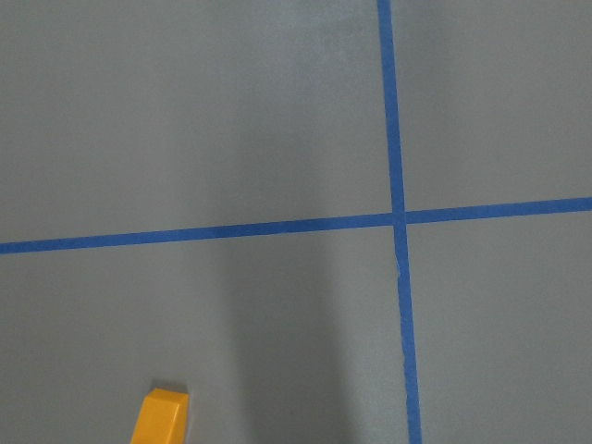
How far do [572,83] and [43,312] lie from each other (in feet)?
1.560

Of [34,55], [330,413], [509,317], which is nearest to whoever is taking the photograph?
[509,317]

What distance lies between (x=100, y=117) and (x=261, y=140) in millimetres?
145

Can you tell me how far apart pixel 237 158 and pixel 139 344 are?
0.183 meters

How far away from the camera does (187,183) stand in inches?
14.28

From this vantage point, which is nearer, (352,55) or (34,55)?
(352,55)

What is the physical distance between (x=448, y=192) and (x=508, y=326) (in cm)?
11.3

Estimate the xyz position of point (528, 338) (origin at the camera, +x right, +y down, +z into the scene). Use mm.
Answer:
(177, 90, 326)

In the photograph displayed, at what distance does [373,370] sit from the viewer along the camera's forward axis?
0.343 m

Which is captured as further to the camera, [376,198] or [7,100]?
[7,100]

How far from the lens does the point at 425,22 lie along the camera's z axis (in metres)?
0.332

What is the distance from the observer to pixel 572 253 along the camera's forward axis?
12.60 inches

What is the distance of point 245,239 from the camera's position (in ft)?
1.169

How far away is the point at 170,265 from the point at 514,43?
1.068 feet

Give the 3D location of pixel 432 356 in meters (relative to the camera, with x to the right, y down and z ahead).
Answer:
(0.106, 0.107, 0.336)

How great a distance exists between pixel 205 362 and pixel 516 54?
0.349 meters

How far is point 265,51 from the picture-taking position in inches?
13.80

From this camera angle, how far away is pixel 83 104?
375 millimetres

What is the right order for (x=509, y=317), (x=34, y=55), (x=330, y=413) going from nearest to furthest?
(x=509, y=317) → (x=330, y=413) → (x=34, y=55)

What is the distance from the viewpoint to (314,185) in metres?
0.347

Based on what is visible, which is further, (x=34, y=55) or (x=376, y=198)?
(x=34, y=55)

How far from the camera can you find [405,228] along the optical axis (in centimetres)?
33.7

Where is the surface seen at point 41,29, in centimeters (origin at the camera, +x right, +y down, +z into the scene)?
(-22.8, -17.1, 38.0)
